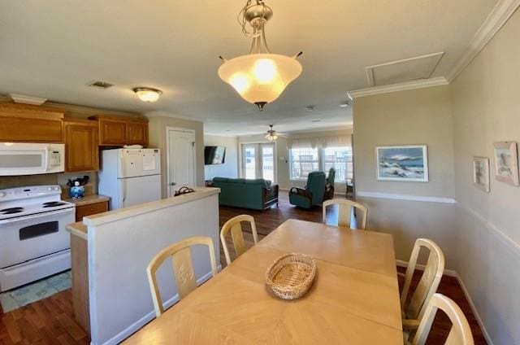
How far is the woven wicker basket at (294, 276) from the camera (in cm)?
136.8
